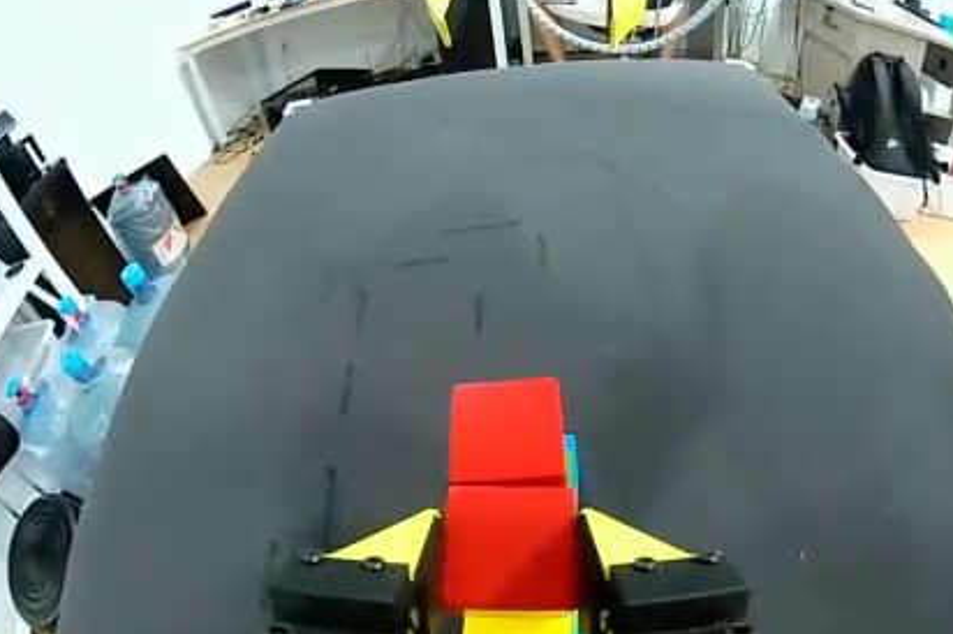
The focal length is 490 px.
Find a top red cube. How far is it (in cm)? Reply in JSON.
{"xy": [510, 419], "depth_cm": 13.0}
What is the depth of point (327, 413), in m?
0.280
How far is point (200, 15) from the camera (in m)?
1.949
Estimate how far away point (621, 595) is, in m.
0.072
